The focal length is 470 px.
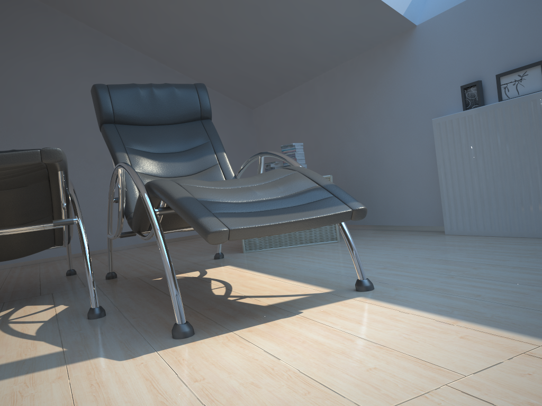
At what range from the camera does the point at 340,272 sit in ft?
7.68

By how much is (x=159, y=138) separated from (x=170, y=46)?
242 centimetres

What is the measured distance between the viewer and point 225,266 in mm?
3033

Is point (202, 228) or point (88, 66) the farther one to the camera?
point (88, 66)

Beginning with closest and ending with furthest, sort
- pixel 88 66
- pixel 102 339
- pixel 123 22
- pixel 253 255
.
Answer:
pixel 102 339
pixel 253 255
pixel 123 22
pixel 88 66

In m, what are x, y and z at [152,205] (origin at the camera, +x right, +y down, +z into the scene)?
(-0.45, 0.01, 1.79)

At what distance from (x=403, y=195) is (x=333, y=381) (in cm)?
285

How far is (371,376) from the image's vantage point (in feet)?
3.48

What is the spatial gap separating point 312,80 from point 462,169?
2098 mm

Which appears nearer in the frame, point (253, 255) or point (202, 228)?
point (202, 228)

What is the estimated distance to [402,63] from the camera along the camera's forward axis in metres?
3.55

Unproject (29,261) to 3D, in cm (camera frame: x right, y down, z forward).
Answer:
(-247, 60, 480)

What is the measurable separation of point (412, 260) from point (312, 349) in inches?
51.3

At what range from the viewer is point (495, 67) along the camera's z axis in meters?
2.87

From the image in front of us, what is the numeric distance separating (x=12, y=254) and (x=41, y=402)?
1.51 m

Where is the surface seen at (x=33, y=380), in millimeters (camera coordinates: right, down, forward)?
(-663, 497, 1310)

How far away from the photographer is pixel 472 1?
9.68 ft

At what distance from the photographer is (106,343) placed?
62.8 inches

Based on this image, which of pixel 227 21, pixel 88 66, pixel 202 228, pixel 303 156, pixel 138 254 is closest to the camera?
pixel 202 228

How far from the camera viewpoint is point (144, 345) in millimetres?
1510

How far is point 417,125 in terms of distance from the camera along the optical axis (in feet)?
11.5

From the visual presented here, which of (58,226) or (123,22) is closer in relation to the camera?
(58,226)

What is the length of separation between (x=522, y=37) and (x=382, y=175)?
1.50m
